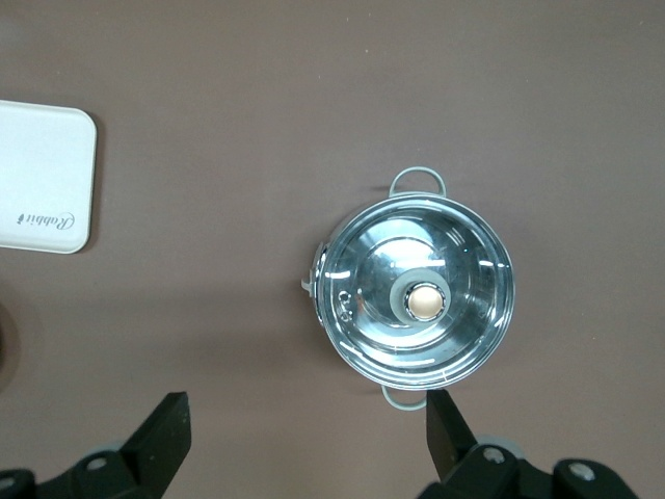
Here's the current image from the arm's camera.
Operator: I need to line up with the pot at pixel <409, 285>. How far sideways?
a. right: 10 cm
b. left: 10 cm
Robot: a
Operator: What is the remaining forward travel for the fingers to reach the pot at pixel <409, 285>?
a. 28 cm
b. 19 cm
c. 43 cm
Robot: a
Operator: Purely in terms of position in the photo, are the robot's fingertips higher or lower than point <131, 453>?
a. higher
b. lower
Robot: a
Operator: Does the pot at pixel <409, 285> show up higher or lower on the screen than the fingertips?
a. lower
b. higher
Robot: b
